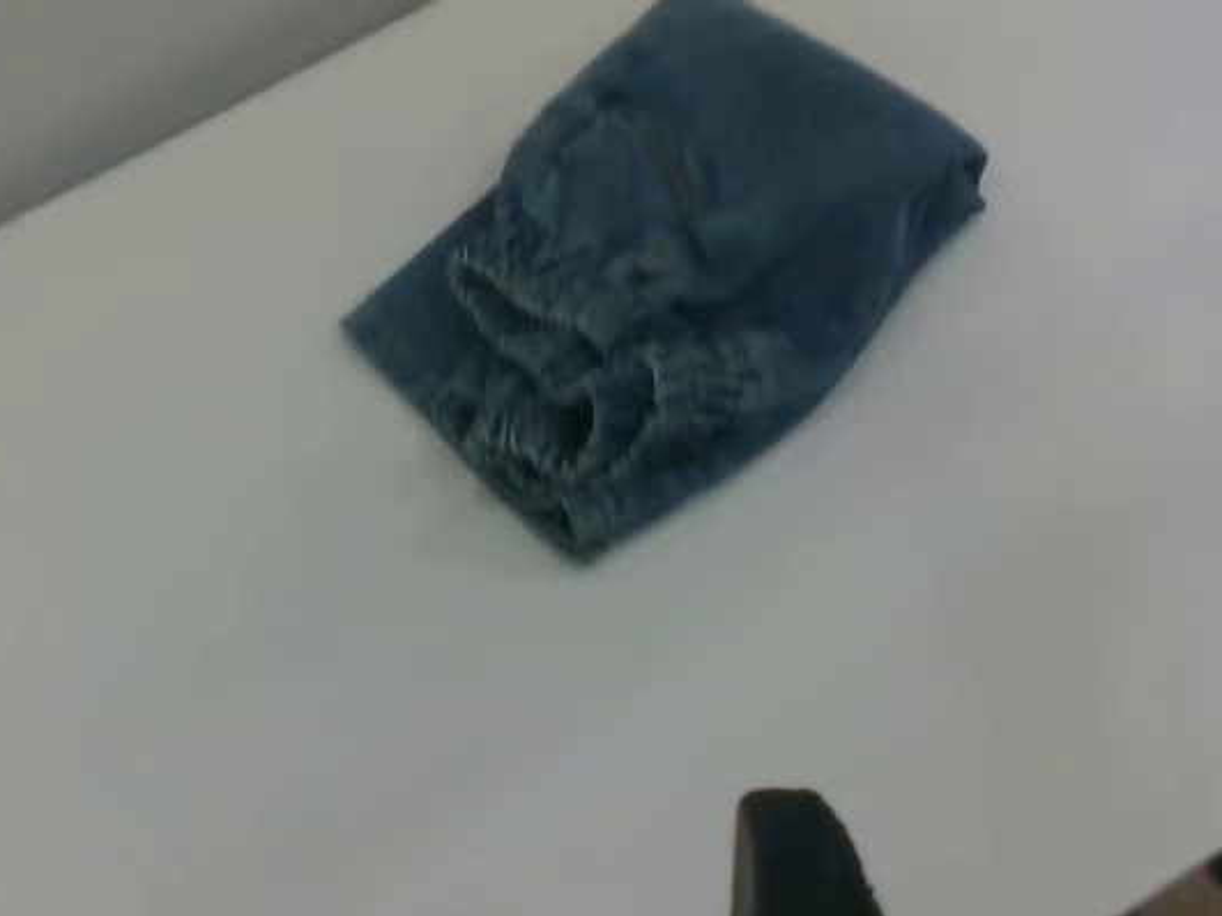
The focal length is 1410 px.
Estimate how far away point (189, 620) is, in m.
0.601
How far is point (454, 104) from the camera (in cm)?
75.0
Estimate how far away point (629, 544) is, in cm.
59.4
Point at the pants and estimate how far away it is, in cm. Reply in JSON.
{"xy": [691, 254], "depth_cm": 61.9}
